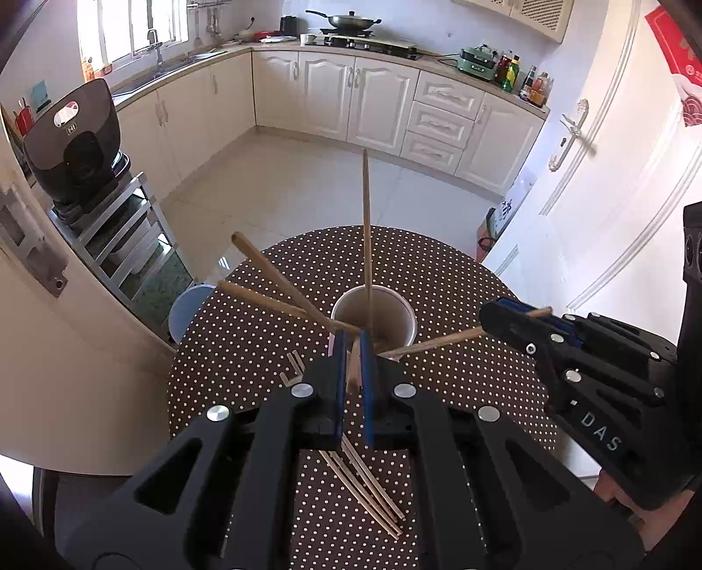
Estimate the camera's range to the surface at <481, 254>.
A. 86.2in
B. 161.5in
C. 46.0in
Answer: C. 46.0in
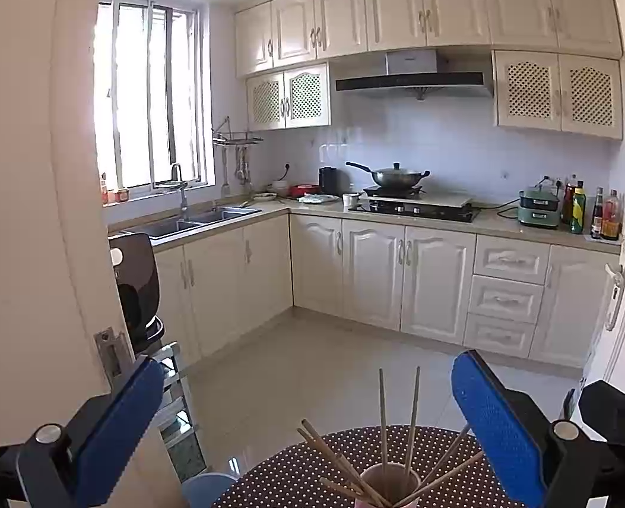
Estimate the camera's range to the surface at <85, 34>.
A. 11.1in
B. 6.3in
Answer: A. 11.1in
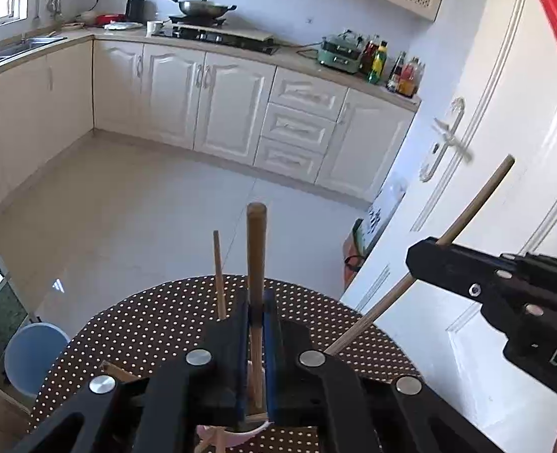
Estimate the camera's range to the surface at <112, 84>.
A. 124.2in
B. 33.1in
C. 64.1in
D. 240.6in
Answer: C. 64.1in
